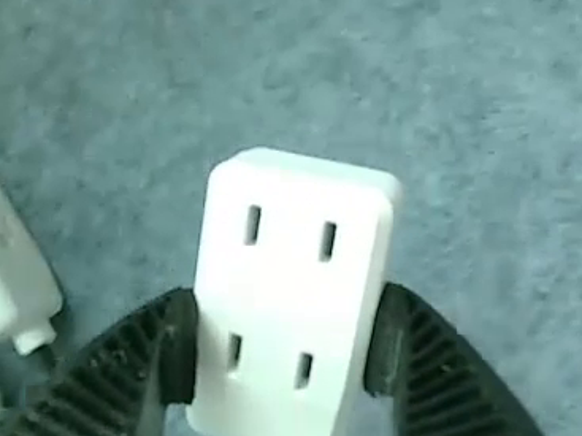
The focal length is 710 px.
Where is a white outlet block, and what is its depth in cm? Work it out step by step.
Pixel: (294, 248)
Edge pixels: (195, 290), (371, 322)
Span in the image = sqrt((371 - 195)**2 + (322 - 290)**2) = 179 px
Physical span ~ 3.0 cm
Distance from the camera = focal length * physical span / span in the image = 710 * 3.0 / 179 = 11.9 cm
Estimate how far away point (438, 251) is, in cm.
19.3
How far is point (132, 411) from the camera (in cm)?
9.6
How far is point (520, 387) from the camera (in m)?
0.188
